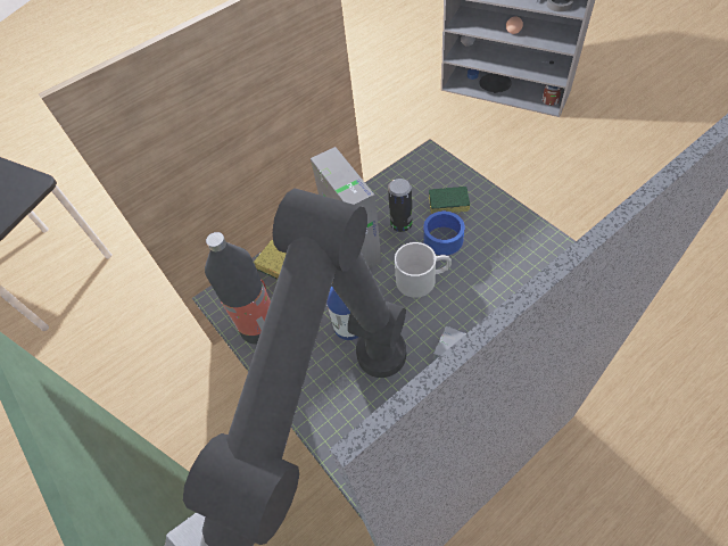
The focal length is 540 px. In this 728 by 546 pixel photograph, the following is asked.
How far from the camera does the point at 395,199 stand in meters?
1.21

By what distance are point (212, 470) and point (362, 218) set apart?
1.012 ft

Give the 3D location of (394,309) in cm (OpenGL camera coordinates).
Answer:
(5.4, -6.6, -97.0)

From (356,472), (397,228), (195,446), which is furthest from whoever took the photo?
(195,446)

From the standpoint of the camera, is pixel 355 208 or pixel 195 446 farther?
pixel 195 446

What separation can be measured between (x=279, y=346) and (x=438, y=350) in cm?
58.4

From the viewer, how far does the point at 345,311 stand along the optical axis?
1050 millimetres

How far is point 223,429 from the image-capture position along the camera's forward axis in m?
1.85

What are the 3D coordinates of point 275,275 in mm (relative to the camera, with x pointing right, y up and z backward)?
(-201, -7, -1241)

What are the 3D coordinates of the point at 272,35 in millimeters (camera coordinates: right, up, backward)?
(-232, 601, -1376)

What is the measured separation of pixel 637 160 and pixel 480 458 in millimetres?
1906

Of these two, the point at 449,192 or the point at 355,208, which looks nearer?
the point at 355,208

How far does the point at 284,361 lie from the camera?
55.5cm

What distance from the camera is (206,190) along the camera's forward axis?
155.0 cm

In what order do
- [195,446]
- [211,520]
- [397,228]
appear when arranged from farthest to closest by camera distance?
[195,446], [397,228], [211,520]

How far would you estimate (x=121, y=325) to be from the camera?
6.972ft

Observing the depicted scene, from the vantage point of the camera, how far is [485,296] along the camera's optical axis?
3.878ft

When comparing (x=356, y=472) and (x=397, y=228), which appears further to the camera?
(x=397, y=228)

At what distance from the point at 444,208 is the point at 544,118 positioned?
1.54 meters

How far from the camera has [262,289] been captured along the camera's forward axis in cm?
105.9

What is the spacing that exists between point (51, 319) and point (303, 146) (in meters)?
1.30

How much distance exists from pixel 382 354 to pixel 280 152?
33.16 inches

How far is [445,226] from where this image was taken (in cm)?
129.8
